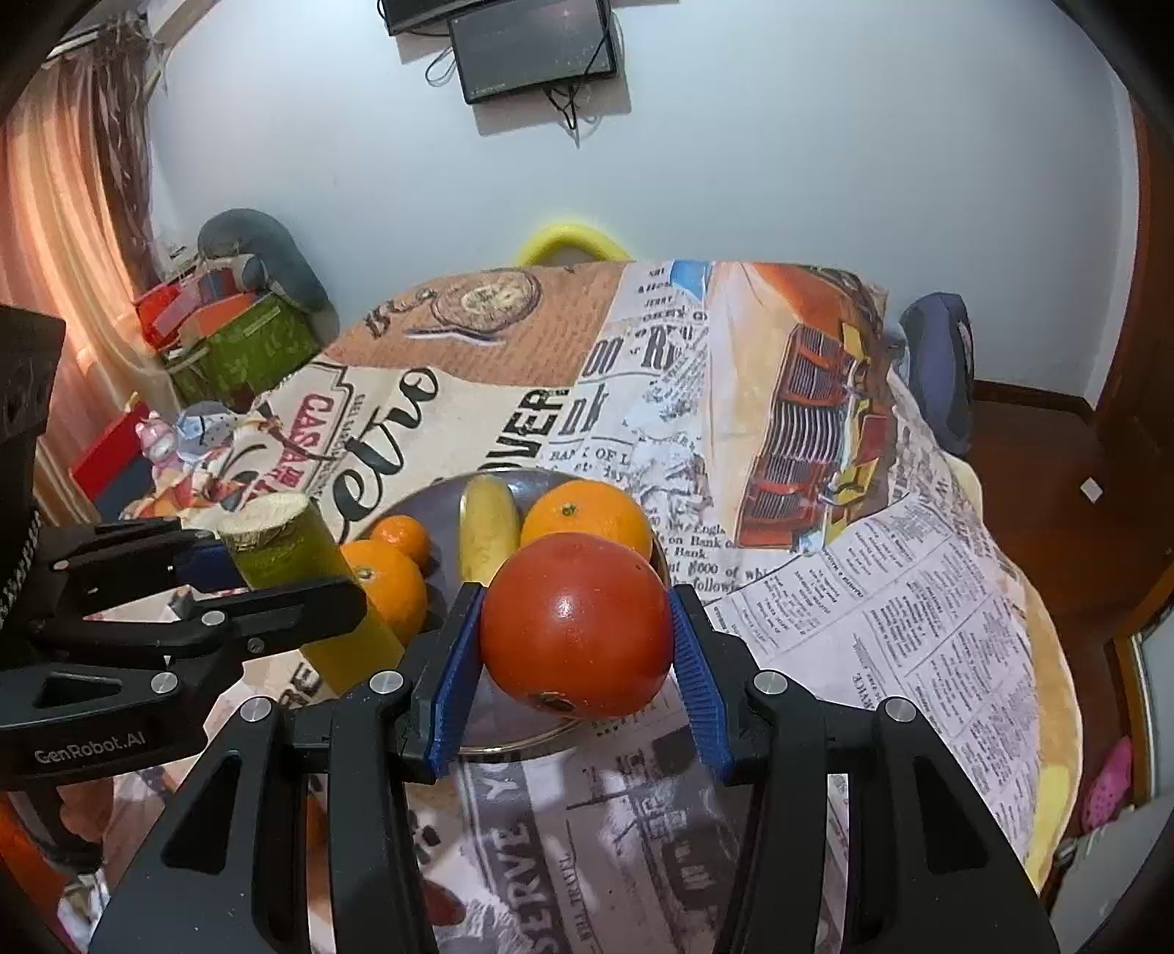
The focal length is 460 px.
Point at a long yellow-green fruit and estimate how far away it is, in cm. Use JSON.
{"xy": [279, 541], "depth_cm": 11.0}
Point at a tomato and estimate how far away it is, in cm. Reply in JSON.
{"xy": [577, 621], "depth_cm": 9.2}
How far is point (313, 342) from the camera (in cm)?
144.9
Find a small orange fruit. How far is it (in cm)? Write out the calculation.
Position in the image: (593, 508)
Edge pixels: (529, 510), (648, 523)
Size in the image = √((648 − 529)² + (523 − 510)²) = 120 px
True size ≈ 6.0 cm
Depth = focal length × true size / size in the image = 460 × 6.0 / 120 = 23.0 cm
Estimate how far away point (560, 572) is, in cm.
9.9
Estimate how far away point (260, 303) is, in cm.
117.9
